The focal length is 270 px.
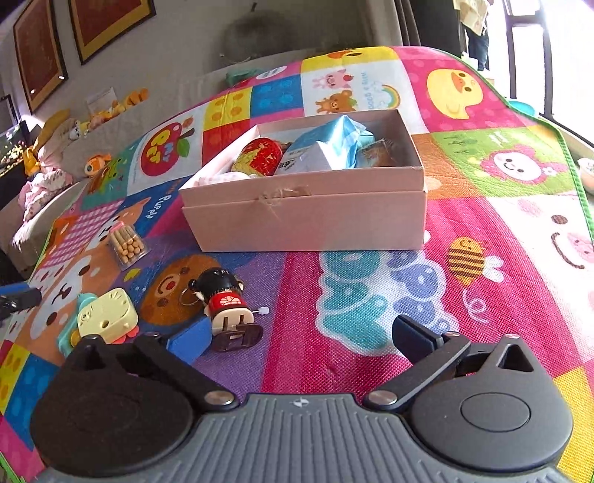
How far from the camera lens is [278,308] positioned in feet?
0.610

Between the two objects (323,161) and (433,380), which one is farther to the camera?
(323,161)

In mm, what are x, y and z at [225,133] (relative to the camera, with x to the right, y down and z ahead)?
(-139, -217, 465)

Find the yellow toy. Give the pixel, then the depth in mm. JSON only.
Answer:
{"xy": [105, 315], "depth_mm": 174}

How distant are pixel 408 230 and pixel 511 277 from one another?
0.087 meters

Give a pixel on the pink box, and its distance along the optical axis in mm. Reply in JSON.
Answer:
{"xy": [308, 219], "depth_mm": 203}

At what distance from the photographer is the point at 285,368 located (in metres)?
0.149

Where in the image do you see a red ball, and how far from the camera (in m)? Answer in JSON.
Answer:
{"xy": [260, 156], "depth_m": 0.261}

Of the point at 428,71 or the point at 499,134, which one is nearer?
the point at 499,134

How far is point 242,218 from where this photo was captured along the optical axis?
21.7cm

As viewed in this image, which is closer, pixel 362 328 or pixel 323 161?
pixel 362 328

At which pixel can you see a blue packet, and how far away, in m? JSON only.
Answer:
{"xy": [326, 146], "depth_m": 0.203}

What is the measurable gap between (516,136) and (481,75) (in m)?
0.176

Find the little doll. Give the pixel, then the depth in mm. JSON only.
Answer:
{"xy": [225, 304], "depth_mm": 162}

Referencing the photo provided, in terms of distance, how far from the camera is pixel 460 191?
0.814ft

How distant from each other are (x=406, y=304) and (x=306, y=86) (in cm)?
44.0

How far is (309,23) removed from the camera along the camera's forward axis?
37.95 inches

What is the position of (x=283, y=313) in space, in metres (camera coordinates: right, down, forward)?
(-0.012, 0.042, 0.182)

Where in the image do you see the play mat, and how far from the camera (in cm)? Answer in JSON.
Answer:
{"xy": [482, 230], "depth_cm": 19.9}

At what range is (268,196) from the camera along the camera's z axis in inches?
7.81

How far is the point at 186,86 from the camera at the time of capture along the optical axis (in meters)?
1.042

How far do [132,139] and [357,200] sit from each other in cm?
150.7

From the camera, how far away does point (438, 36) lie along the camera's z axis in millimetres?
691
